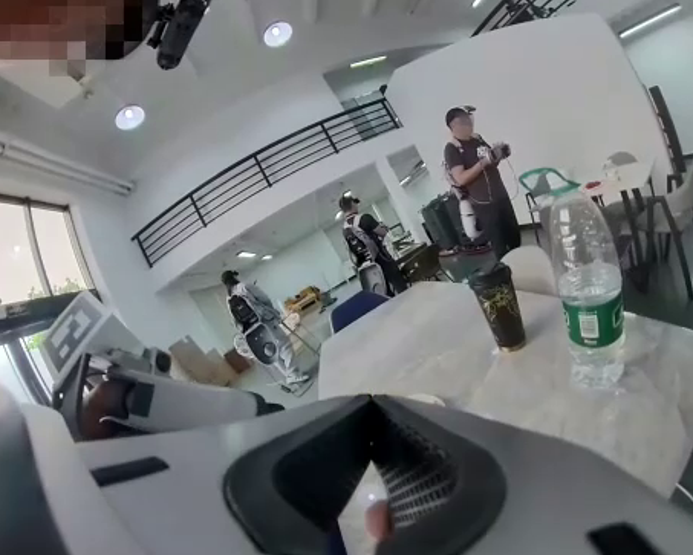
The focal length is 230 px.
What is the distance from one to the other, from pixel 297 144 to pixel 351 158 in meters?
1.122

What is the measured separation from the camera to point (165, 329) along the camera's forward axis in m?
3.844

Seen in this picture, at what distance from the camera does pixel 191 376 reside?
363.0cm

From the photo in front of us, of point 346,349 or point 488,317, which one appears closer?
point 488,317

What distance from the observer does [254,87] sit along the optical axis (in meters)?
3.975

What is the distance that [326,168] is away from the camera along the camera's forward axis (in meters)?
4.337

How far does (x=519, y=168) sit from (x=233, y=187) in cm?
485.9

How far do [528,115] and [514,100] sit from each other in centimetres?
25.4

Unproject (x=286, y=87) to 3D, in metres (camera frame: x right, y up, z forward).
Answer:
(-1.336, 4.008, 4.093)

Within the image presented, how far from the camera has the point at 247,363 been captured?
454.8cm

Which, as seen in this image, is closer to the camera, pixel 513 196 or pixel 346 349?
pixel 346 349

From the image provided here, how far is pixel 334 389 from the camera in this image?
26.66 inches

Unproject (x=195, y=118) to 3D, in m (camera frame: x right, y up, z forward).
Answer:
(-3.212, 3.307, 3.883)

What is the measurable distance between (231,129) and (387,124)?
3248 millimetres

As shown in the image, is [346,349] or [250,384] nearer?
[346,349]

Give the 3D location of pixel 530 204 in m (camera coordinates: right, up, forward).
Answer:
(2.401, 1.004, 2.442)

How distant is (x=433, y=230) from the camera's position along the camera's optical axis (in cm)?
406.1

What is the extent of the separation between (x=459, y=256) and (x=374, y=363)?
3509 mm

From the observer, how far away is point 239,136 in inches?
161.87

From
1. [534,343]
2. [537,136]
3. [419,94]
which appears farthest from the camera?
[419,94]

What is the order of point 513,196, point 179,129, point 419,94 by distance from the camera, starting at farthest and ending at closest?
point 179,129 > point 419,94 > point 513,196

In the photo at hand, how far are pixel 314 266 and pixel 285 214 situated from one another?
5.055 ft

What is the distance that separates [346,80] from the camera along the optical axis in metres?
4.563
